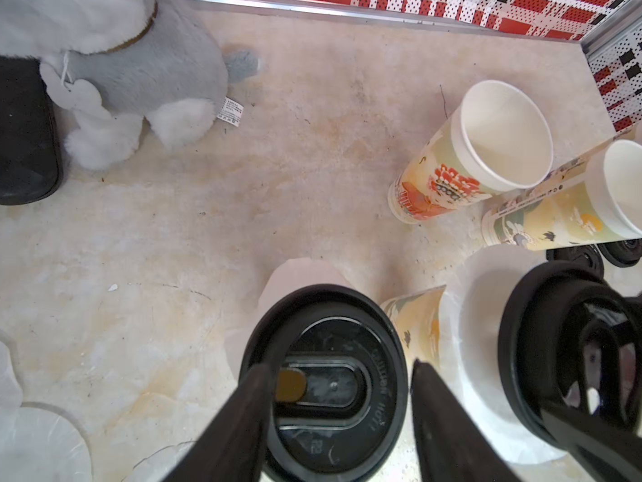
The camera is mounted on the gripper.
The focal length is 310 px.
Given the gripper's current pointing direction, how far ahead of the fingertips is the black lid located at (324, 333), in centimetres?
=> approx. 4.5 cm
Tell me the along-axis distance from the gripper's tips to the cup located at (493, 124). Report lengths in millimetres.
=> approx. 228 mm
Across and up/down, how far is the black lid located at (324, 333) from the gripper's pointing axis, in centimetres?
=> left 0.7 cm and down 3.1 cm
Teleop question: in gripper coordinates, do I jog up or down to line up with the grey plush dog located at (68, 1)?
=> up
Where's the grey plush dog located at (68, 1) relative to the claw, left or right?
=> left
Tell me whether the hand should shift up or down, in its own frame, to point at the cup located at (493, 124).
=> up
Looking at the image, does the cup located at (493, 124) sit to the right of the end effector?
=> yes
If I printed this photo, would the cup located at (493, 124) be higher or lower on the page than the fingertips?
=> higher
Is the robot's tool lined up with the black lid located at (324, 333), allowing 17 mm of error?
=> no
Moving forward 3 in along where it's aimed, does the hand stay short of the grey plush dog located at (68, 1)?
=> yes
